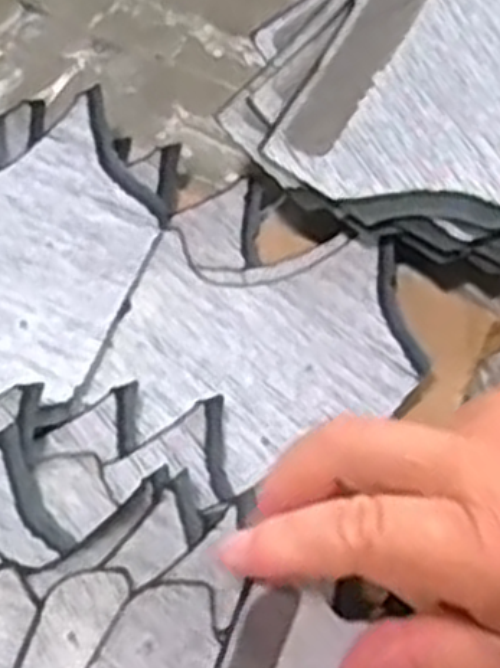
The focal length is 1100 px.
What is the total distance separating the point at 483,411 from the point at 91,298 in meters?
0.13

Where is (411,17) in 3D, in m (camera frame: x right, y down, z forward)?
(0.053, -0.103, 0.348)

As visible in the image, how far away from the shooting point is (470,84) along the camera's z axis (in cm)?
34.9

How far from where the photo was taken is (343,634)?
0.33 m

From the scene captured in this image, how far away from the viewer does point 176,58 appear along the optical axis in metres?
0.40

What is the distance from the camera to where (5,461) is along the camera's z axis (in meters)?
0.34

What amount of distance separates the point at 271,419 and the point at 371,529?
0.260 feet

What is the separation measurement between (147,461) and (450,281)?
0.12m

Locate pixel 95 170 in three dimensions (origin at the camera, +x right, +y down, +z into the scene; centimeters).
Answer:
(-5.2, -5.5, 36.9)

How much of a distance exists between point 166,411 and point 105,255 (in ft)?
0.18

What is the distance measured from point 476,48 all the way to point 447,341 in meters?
0.10

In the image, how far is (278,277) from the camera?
1.216ft

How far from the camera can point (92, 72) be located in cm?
40.2

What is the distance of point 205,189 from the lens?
1.269ft

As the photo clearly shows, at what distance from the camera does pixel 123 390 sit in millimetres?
358

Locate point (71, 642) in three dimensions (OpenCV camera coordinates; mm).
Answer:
(-51, 87, 333)

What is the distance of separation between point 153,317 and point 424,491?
115 mm

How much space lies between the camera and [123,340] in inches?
14.47
